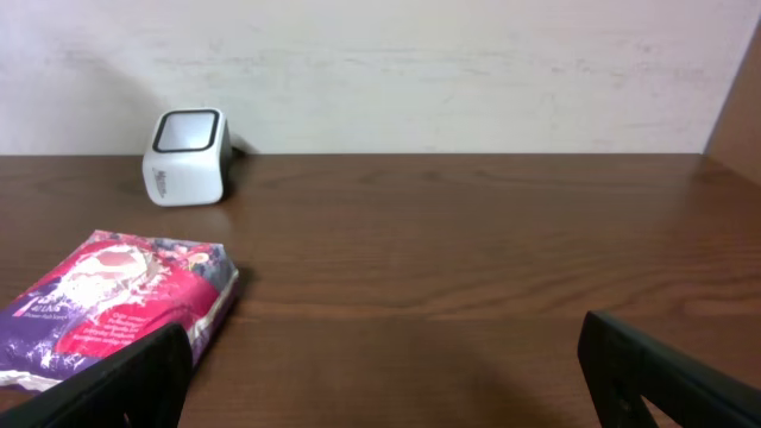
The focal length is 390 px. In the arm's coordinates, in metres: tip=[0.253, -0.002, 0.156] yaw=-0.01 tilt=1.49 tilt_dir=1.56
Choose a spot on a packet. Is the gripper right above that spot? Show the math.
Packet: at (136, 283)
Spot straight below the gripper: below the picture
Offset right in the picture ≈ -0.164 m
Offset up in the picture ≈ 0.136 m
Picture right, in the arm's axes = (cos(yaw), sin(yaw)) = (cos(-0.01), sin(-0.01)) = (1.000, -0.010)
Picture up, in the arm's axes = (-sin(yaw), cos(yaw)) = (0.010, 1.000)
Move = offset right * picture right + offset up * picture up = -0.164 * (1.000, -0.010) + 0.136 * (0.010, 1.000) = (-0.163, 0.138) m
Target = tip + move = (0.253, -0.002) + (-0.163, 0.138) = (0.090, 0.136) m
Length of the move = sqrt((-0.163)^2 + 0.138^2) = 0.214 m
Lined up (within 0.02 m)? 0.214 >= 0.02, so no
